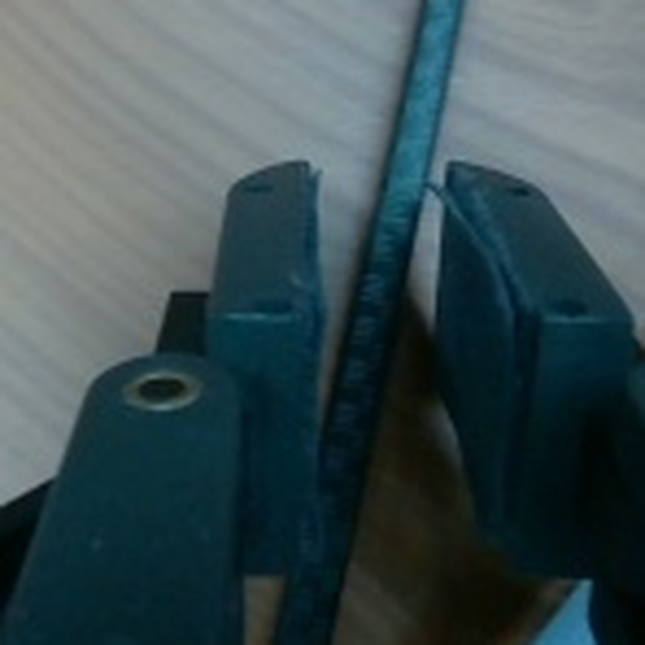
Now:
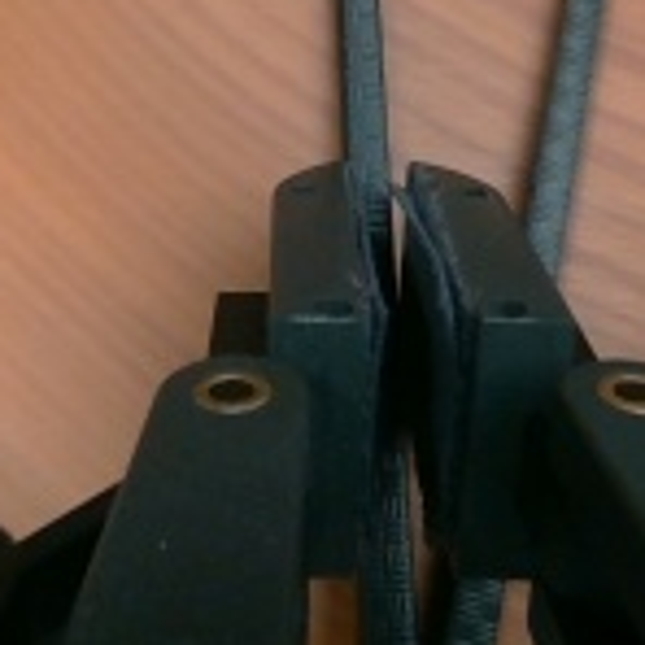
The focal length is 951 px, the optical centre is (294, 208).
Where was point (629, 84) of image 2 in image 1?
[489, 78]
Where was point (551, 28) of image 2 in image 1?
[411, 20]
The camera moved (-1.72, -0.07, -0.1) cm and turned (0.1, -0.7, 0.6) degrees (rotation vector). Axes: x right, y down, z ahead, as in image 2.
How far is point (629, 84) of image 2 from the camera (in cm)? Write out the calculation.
Match in image 1: (489, 78)
Lens distortion: small
Without the rotation = (489, 78) rotated by (-0.1, 0.7, -0.6) degrees = (500, 77)
Parallax in x = 500 − 629 = -129 px
Pixels from centre = 500 − 294 = 206 px
Depth = (focal length × move right − pixels from centre × move ahead) / parallax = (951 × (-1.72) − 206 × (-0.1)) / (-129) = (-1635.72 − (-20.6)) / (-129) = -1615.12 / (-129) = 12.5 cm
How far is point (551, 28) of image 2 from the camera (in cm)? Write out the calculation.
Match in image 1: (411, 20)
Lens distortion: small
Without the rotation = (411, 20) rotated by (-0.1, 0.7, -0.6) degrees = (421, 20)
Parallax in x = 421 − 551 = -130 px
Pixels from centre = 421 − 294 = 127 px
Depth = (focal length × move right − pixels from centre × move ahead) / parallax = (951 × (-1.72) − 127 × (-0.1)) / (-130) = (-1635.72 − (-12.7)) / (-130) = -1623.02 / (-130) = 12.5 cm
